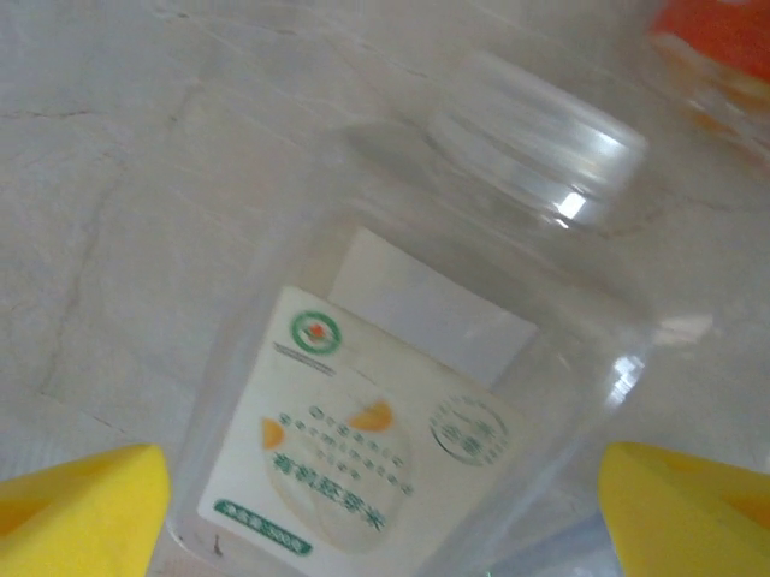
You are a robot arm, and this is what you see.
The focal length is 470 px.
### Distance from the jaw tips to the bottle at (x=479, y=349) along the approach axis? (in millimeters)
Around 56 mm

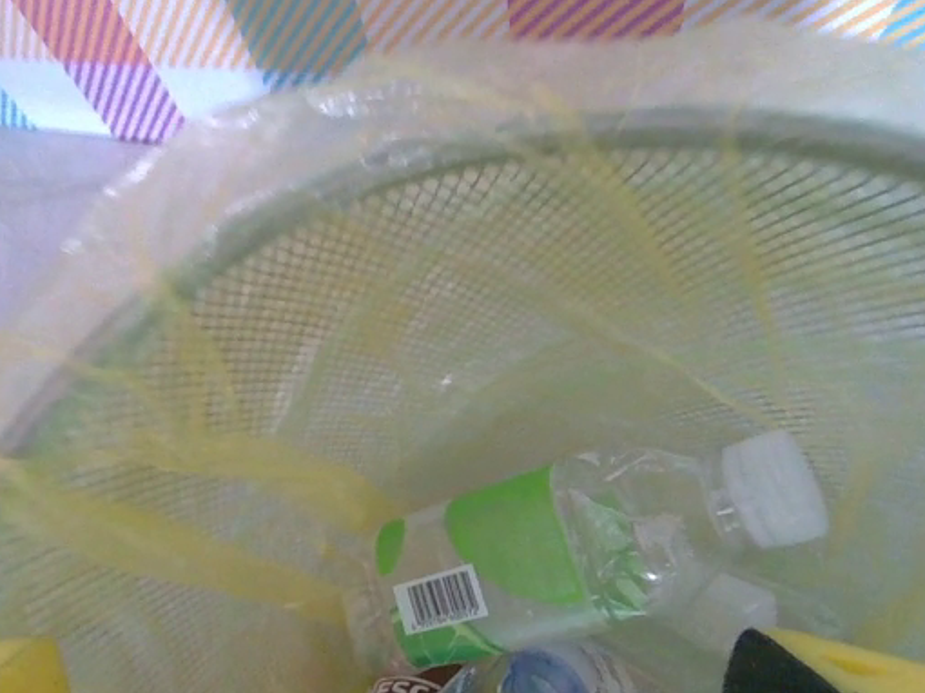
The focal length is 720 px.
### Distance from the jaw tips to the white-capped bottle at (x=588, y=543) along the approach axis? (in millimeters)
Around 119 mm

